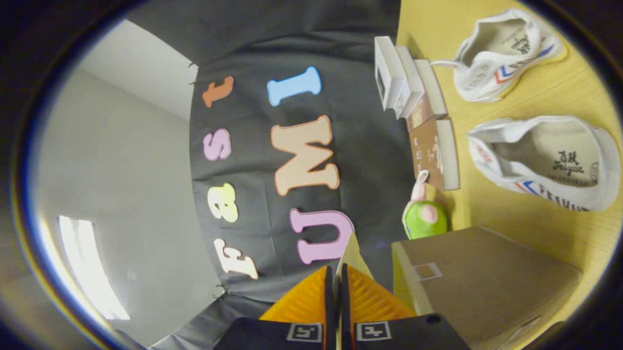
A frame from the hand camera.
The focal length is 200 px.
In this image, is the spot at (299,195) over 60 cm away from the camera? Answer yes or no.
Yes.

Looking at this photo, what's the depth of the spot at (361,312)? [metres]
~0.071 m.

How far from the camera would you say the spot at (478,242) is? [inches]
~7.7 in.

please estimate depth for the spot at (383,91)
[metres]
~0.580 m.

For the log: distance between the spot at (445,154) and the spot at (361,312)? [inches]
~16.1 in.

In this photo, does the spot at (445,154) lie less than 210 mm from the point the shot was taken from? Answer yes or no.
No.

